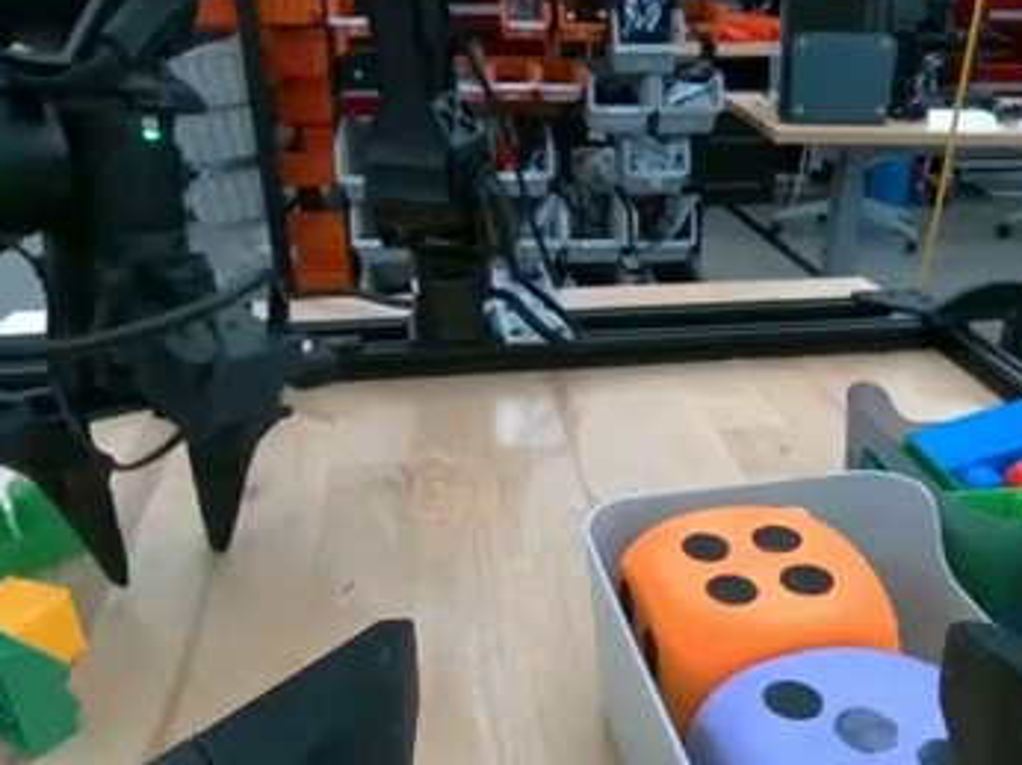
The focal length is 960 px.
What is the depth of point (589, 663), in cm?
40.2
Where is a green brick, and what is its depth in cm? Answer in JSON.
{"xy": [22, 698], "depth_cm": 34.2}
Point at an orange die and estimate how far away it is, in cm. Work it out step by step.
Position in the image: (751, 586)
Edges: (639, 639), (856, 555)
Size in pixels = √((856 - 639)² + (639 - 555)²) = 233 px
Actual size ≈ 8.0 cm
Distance from the camera = focal length × actual size / size in pixels = 960 × 8.0 / 233 = 33.0 cm
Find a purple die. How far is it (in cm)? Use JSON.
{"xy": [822, 763], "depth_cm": 23.9}
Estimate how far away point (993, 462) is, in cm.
43.8
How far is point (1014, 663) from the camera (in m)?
0.091
